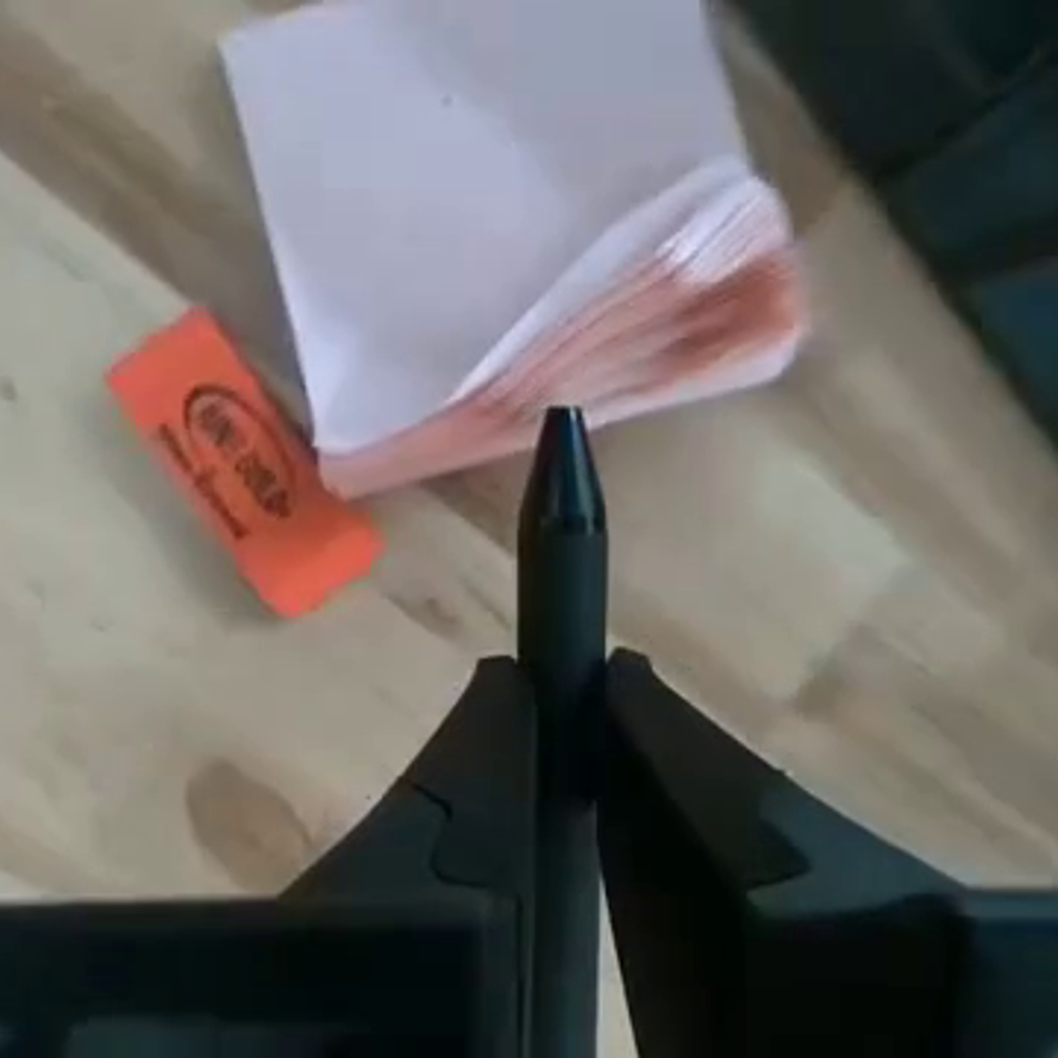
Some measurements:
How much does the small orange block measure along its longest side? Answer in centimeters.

5 centimeters

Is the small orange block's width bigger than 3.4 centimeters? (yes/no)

no

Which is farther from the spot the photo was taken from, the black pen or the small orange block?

the small orange block

